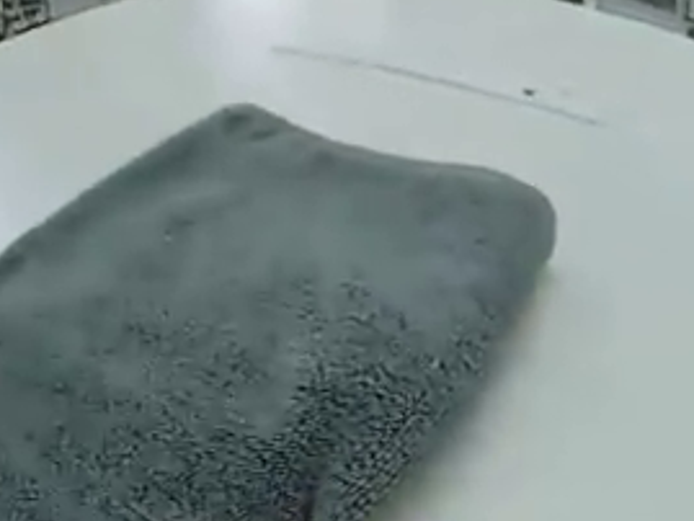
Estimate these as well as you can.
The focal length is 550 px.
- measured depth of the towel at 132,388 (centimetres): 14.2
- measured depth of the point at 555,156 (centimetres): 30.5
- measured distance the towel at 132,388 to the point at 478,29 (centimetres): 55.8
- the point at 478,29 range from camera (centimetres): 56.6
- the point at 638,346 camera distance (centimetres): 18.3
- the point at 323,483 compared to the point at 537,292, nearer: point at 323,483
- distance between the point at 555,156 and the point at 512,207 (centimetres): 12.9
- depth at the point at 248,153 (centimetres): 24.7
